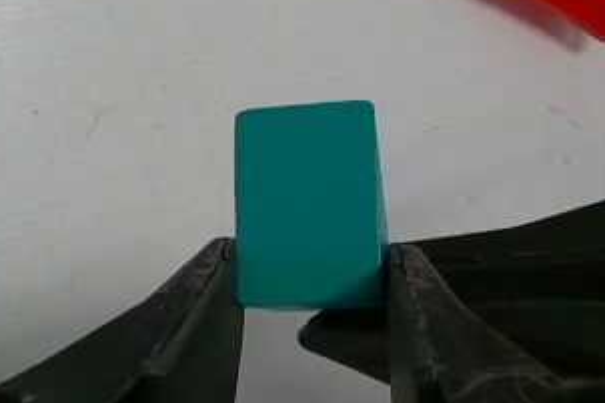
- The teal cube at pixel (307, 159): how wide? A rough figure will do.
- 1 inch, roughly.
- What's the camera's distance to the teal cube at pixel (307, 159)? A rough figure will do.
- The teal cube at pixel (307, 159) sits about 6 inches away.
